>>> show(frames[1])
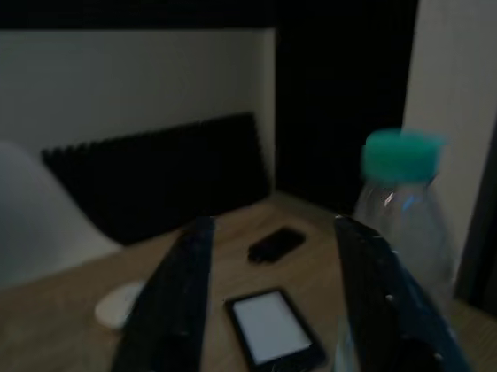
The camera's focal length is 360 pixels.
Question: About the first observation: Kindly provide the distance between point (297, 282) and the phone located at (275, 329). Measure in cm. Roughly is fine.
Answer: About 10 centimetres

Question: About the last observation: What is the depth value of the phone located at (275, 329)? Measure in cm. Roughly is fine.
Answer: About 34 centimetres

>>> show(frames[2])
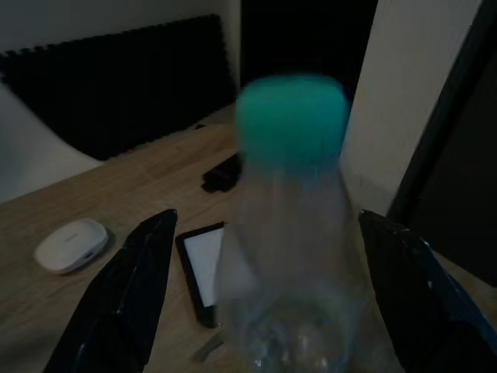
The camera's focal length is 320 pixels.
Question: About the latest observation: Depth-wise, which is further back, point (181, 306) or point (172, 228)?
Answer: Point (181, 306)

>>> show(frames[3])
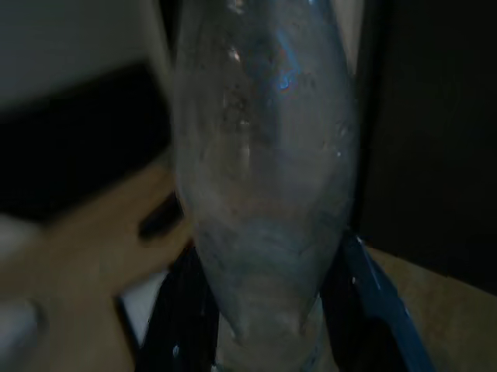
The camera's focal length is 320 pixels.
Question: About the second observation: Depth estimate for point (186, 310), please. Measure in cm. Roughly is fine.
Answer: About 27 centimetres

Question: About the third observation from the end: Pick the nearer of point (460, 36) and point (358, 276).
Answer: Point (358, 276)

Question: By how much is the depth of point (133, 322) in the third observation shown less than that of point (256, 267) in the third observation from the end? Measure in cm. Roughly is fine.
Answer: 18 centimetres

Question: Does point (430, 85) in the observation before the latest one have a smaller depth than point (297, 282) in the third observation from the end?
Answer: Nope

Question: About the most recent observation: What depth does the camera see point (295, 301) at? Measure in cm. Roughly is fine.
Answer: About 7 centimetres

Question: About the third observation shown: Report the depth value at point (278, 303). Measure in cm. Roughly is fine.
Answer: About 7 centimetres

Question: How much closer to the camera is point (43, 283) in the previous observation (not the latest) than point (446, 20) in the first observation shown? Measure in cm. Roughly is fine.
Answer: 30 centimetres

